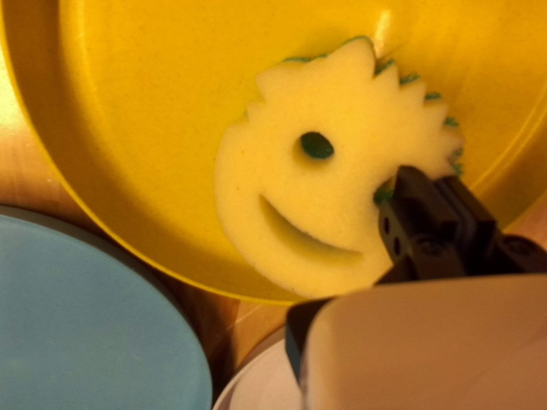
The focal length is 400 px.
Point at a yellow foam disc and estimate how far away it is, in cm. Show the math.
Location: (309, 182)
Edges: (257, 271), (393, 64)
Size in the image = √((393 − 257)² + (271 − 64)²) = 248 px
Real size ≈ 9.5 cm
Distance = focal length × real size ÷ size in the image = 400 × 9.5 ÷ 248 = 15.3 cm
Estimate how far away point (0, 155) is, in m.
0.198
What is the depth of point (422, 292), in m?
0.077
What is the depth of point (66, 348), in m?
0.254
